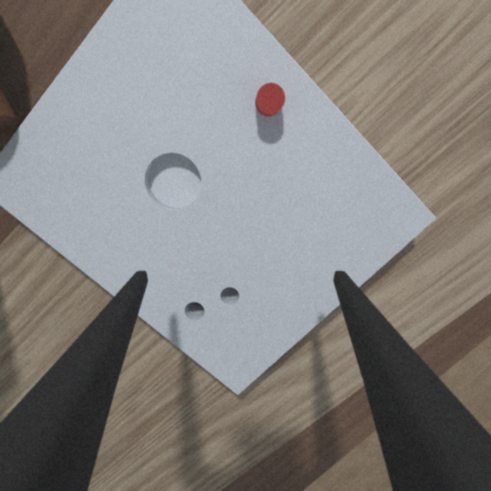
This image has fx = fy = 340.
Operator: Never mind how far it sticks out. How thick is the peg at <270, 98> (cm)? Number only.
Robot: 1.2
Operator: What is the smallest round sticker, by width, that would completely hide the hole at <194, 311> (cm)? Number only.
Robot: 1.0
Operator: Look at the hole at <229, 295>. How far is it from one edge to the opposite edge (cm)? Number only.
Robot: 1.0
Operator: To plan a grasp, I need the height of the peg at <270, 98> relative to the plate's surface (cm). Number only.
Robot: 1.2
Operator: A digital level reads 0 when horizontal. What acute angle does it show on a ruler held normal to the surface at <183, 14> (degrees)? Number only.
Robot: 90
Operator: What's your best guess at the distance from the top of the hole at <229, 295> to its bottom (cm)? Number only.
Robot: 1.2
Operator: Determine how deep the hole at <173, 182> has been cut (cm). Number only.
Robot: 0.7
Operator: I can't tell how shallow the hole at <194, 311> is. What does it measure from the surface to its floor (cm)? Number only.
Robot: 1.8
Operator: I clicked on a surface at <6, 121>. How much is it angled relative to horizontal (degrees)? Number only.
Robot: 90
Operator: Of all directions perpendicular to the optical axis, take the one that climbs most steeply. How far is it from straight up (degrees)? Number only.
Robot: 74
